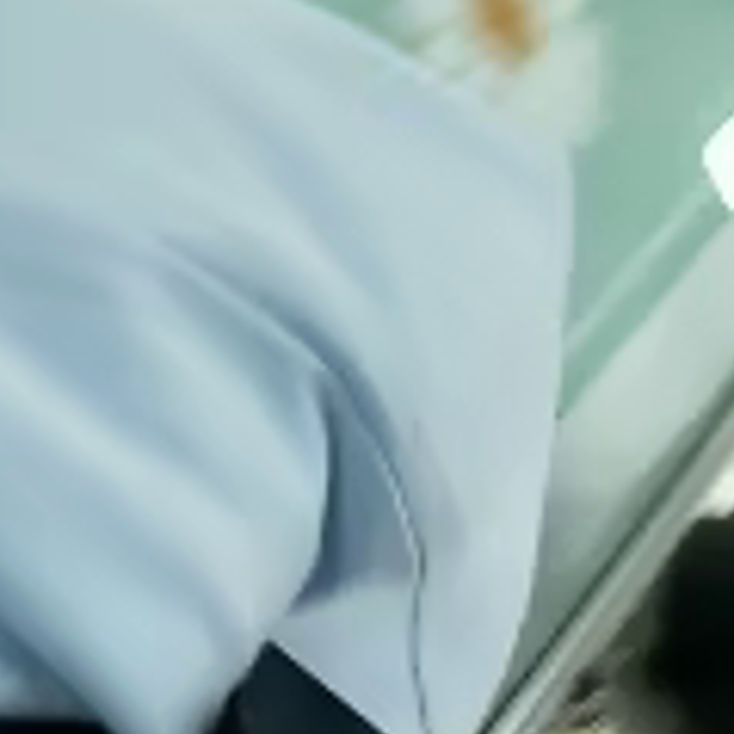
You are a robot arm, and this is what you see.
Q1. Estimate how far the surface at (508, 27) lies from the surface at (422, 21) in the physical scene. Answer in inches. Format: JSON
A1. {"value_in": 1.9}

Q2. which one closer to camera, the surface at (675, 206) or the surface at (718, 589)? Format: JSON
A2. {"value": "surface at (718, 589)"}

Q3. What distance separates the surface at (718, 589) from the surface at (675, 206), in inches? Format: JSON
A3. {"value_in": 6.8}

